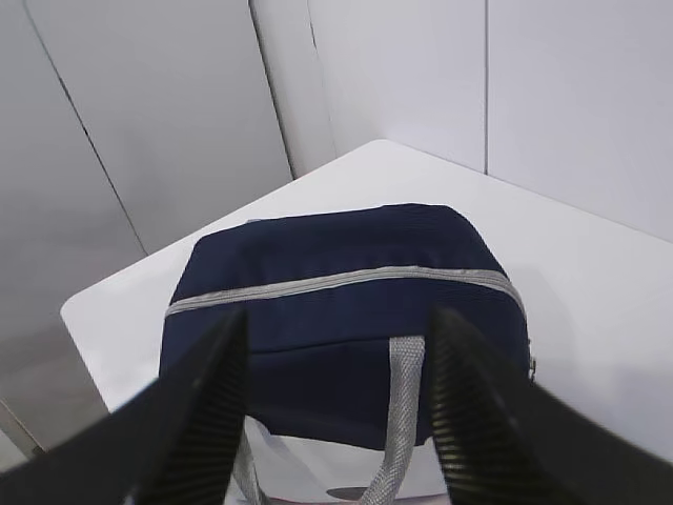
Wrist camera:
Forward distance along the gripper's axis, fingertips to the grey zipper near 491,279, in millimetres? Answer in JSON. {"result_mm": 192}
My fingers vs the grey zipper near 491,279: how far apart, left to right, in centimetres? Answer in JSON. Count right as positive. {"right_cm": 10.6}
